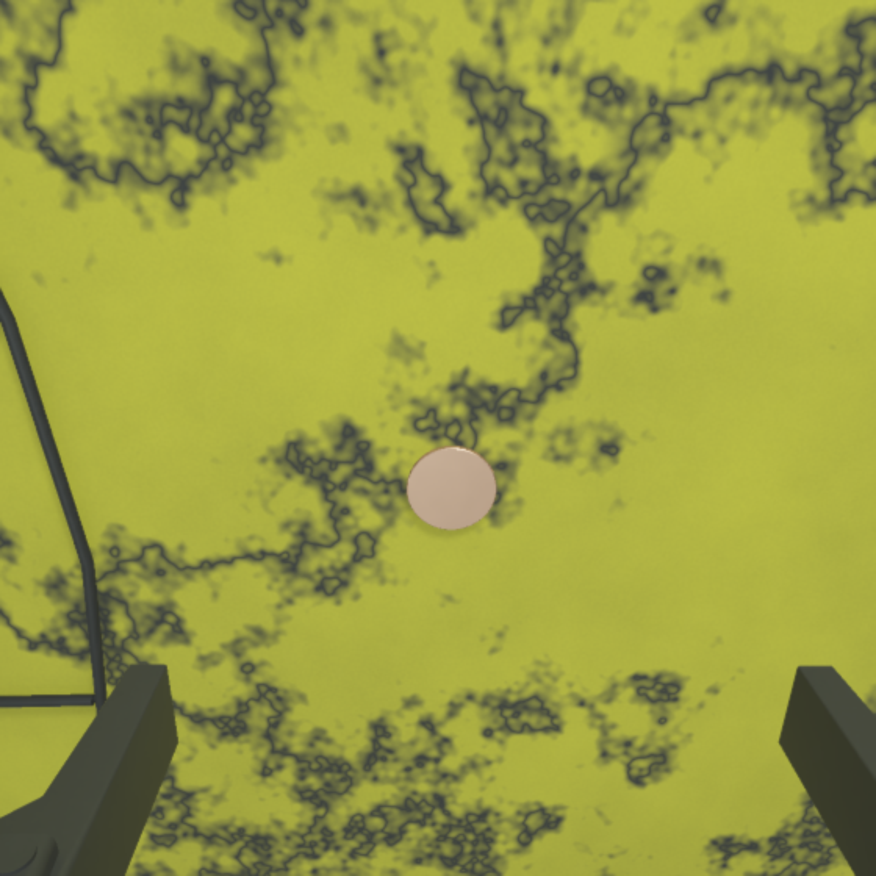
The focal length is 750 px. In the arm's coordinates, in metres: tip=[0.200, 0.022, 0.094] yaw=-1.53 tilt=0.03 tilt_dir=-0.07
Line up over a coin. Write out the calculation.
Coin: pixel (451, 487)
Spot straight below the gripper: (462, 514)
Error right in the picture ≈ -0.003 m
Error up in the picture ≈ 0.007 m
Picture right, in the arm's axes = (cos(yaw), sin(yaw)) = (cos(-1.53), sin(-1.53)) = (0.041, -0.999)
Picture up, in the arm's axes = (-sin(yaw), cos(yaw)) = (0.999, 0.041)
Move = error right × picture right + error up × picture up = -0.003 × (0.041, -0.999) + 0.007 × (0.999, 0.041) = (0.007, 0.003) m
Target = tip + move = (0.200, 0.022) + (0.007, 0.003) = (0.207, 0.025) m
Length of the move = √(0.007² + 0.003²) = 0.008 m
Lined up before the move (within 0.02 m)? 0.008 < 0.02, so yes
